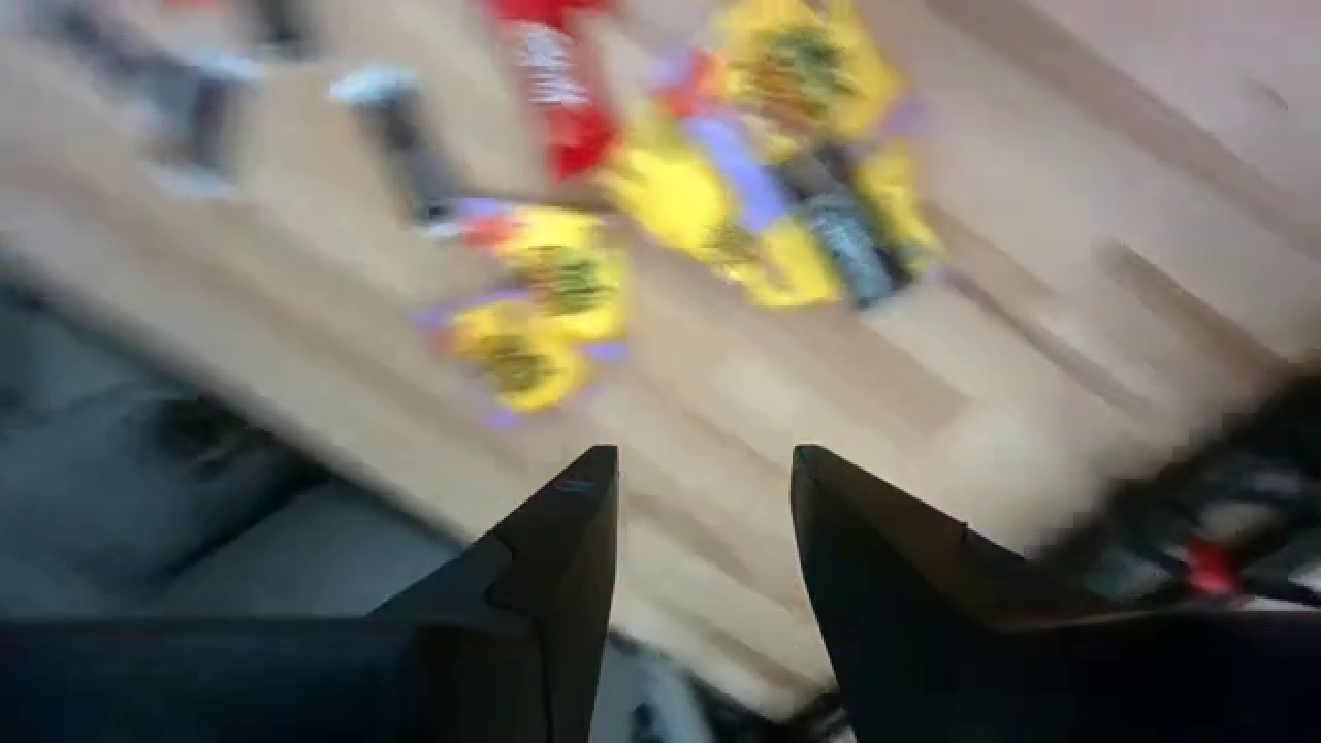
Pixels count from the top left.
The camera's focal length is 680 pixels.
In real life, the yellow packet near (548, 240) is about 3.0 in long.
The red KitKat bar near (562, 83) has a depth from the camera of 10.7 in.
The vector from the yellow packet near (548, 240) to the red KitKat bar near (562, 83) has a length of 2.7 in.
